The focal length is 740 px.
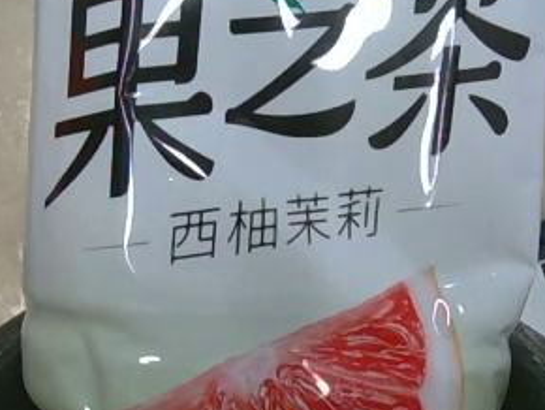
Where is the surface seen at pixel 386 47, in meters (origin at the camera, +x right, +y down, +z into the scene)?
(0.014, -0.020, 0.094)

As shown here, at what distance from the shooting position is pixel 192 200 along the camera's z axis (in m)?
0.092

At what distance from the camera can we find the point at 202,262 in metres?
0.092

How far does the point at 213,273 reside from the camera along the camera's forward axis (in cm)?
9.2

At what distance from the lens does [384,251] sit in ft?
0.316

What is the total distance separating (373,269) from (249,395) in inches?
0.89

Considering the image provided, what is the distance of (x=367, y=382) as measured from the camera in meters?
0.094

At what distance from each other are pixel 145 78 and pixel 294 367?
4.1cm

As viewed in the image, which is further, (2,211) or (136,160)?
(2,211)

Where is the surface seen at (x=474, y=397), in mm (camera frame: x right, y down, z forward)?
(27, 26, 98)

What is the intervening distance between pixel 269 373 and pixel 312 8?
46mm

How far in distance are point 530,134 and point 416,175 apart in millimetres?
18

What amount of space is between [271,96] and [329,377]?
0.118 feet

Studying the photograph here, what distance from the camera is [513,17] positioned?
98 millimetres

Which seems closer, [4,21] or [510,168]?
[510,168]

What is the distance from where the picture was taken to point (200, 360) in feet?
0.304

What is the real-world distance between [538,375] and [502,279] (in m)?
0.014

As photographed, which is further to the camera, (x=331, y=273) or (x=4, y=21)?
(x=4, y=21)

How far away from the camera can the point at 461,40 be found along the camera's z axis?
0.316 feet

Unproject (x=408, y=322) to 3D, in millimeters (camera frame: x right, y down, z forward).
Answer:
(18, 15, 96)

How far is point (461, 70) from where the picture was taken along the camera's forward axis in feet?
0.317
